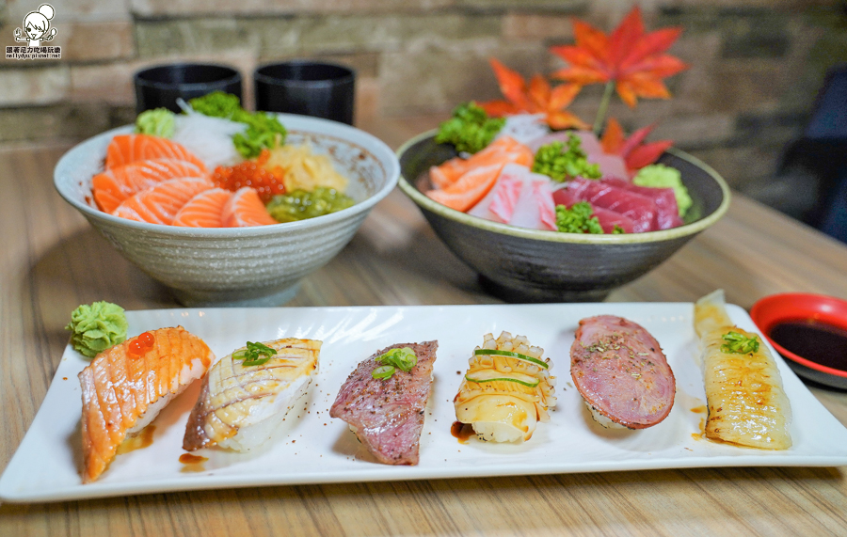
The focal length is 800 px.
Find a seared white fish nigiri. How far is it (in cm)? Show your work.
Pixel: (740, 382)
Endpoints: (706, 295), (766, 448)
Apparent span = sqrt((766 - 706)^2 + (448 - 295)^2) = 164 px
True span: about 6.6 cm
Distance = focal length * true span / apparent span = 800 * 6.6 / 164 = 32.2 cm
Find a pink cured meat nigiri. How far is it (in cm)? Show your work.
Pixel: (621, 372)
Endpoints: (583, 319), (656, 423)
Apparent span = sqrt((656 - 583)^2 + (423 - 319)^2) = 127 px
True span: about 5.2 cm
Distance = focal length * true span / apparent span = 800 * 5.2 / 127 = 32.8 cm
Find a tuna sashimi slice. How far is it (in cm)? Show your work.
Pixel: (389, 405)
Endpoints: (373, 454), (410, 343)
Apparent span = sqrt((410 - 373)^2 + (454 - 343)^2) = 117 px
True span: about 4.4 cm
Distance = focal length * true span / apparent span = 800 * 4.4 / 117 = 30.1 cm
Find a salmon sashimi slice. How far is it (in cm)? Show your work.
Pixel: (134, 388)
Endpoints: (83, 479), (188, 332)
Apparent span = sqrt((188 - 83)^2 + (479 - 332)^2) = 181 px
True span: about 6.7 cm
Distance = focal length * true span / apparent span = 800 * 6.7 / 181 = 29.6 cm
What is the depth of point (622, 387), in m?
0.32
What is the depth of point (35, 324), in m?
0.36
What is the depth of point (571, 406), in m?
0.33
